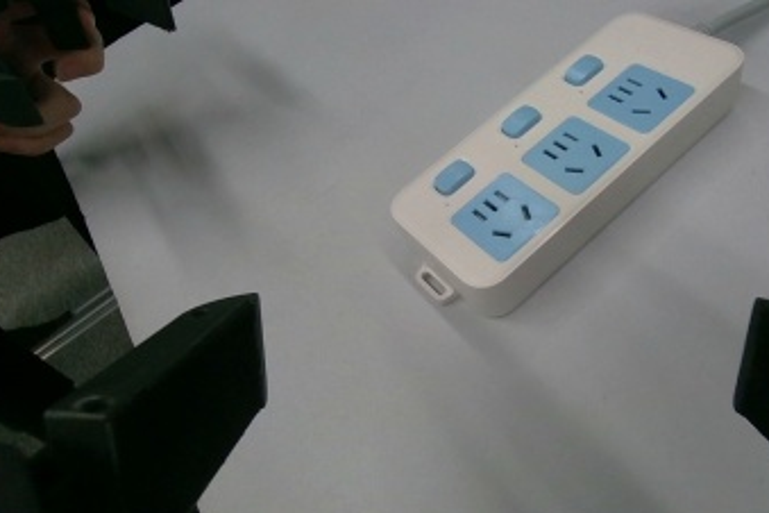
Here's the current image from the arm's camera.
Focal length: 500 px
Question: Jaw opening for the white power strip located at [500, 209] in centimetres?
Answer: 7.4 centimeters

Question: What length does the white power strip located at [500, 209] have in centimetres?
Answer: Somewhere around 17.5 centimeters.

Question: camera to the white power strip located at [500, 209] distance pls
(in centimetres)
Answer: Depth: 20.7 centimeters.

